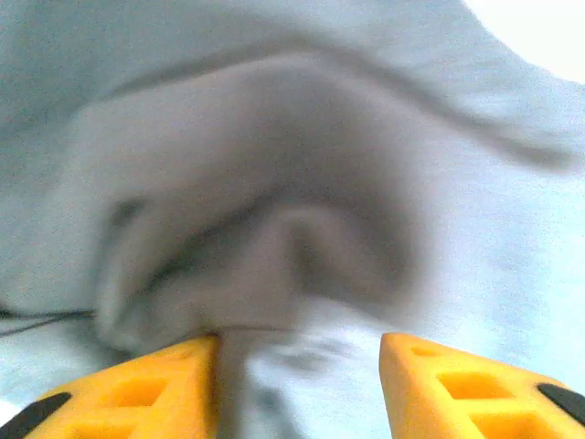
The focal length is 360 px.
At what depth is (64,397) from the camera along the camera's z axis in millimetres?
64

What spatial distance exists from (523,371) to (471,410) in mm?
19

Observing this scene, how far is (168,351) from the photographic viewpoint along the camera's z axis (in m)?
0.081

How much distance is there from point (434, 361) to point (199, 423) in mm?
51

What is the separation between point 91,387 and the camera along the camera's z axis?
67 millimetres

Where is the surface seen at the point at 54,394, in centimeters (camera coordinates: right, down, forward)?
(-4.4, 3.2, 6.4)

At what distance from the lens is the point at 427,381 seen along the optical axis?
6.6cm

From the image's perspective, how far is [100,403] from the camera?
6.3 cm

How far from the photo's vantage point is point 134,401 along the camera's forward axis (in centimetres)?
7.2

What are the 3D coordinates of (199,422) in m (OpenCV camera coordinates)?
(-0.020, 0.042, 0.074)

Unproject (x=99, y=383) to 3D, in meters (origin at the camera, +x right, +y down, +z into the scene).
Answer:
(-0.038, 0.032, 0.068)

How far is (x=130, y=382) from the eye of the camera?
0.071 m

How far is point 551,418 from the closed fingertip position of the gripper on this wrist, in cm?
5.4

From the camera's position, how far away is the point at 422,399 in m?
0.065

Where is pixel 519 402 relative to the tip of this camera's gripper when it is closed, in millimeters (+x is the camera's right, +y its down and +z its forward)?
(36, -4, -34)

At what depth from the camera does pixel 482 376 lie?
0.231 ft

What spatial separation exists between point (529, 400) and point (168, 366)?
0.068 meters

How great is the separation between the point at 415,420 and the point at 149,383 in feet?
0.176

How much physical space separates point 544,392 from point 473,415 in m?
0.015
